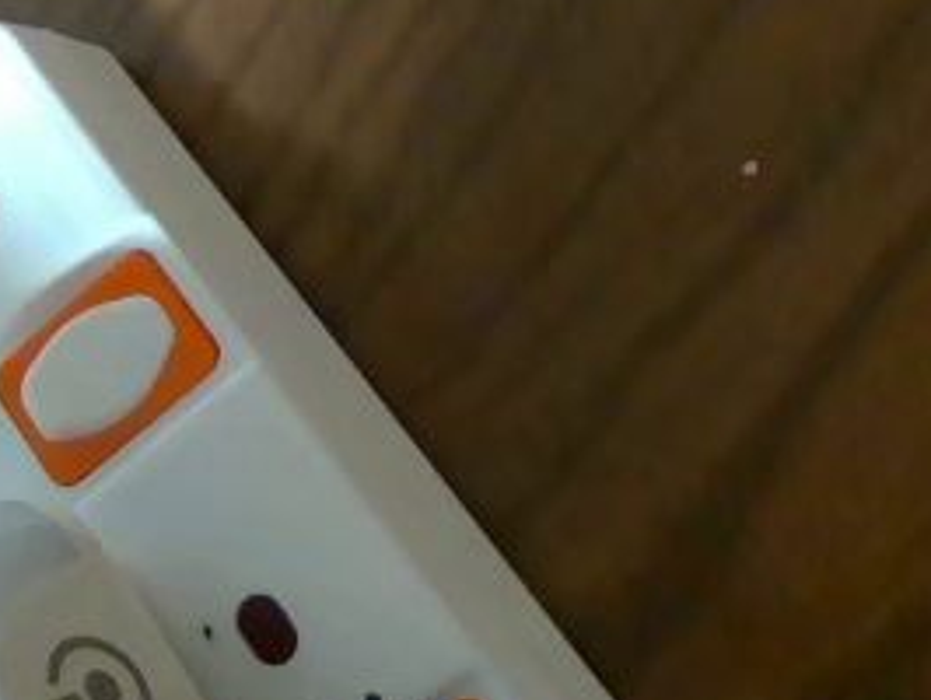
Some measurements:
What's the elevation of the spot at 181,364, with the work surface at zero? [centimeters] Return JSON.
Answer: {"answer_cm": 2.0}
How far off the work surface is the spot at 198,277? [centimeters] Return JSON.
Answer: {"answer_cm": 1.7}
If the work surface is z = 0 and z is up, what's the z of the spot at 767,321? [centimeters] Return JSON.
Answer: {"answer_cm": 0.0}
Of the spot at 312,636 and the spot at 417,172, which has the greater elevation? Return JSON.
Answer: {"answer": "spot at 312,636"}
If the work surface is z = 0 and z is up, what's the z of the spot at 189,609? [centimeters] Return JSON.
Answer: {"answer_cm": 2.5}
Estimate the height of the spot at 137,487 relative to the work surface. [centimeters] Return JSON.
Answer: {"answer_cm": 2.4}
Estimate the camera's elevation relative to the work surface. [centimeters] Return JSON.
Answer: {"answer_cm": 10.9}
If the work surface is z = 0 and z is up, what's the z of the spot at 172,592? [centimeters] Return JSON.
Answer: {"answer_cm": 2.5}
